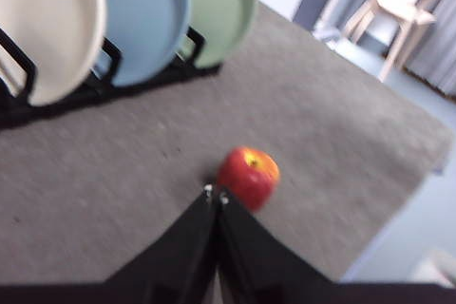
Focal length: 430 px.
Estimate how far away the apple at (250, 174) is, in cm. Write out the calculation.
True size ~ 6.8 cm
Edges: (226, 156), (272, 192)
Size in the image = sqrt((272 - 226)**2 + (192 - 156)**2) = 58 px
Depth = focal length * true size / size in the image = 430 * 6.8 / 58 = 50.4 cm
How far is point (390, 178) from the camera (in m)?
0.696
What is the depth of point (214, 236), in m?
0.113
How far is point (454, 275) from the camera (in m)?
0.560
